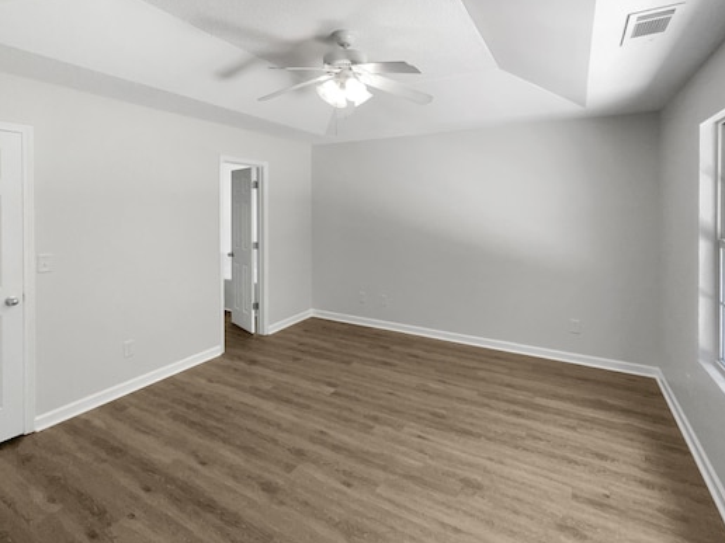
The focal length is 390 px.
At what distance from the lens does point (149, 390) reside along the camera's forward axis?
10.6 feet

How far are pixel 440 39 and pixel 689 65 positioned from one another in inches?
56.2

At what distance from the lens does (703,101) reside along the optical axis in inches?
91.6

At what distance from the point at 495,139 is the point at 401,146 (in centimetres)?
108

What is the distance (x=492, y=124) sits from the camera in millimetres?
4042

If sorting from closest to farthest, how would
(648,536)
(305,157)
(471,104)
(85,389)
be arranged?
(648,536)
(85,389)
(471,104)
(305,157)

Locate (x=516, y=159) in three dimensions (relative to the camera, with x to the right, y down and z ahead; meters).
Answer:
(1.56, -1.15, 4.10)

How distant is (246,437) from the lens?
2.59 metres

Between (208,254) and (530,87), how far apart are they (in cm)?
321

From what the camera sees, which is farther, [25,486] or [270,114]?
[270,114]

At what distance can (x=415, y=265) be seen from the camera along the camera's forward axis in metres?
4.75

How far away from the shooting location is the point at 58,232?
2.68 meters

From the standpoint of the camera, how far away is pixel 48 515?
1.84 metres

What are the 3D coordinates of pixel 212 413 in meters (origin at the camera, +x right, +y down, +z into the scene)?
(-1.12, 1.06, 2.89)

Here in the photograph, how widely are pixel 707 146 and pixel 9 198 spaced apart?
4.24 m

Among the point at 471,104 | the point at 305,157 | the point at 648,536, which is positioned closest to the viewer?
the point at 648,536

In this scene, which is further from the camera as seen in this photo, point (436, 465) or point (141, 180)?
point (141, 180)

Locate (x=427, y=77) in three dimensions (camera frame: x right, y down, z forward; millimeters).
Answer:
(498, -1502, 3079)

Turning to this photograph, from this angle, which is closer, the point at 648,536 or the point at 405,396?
the point at 648,536

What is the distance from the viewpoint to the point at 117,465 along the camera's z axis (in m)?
2.24

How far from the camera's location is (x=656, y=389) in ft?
11.2

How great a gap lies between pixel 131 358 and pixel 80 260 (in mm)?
915

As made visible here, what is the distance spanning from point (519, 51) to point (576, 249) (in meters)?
2.16
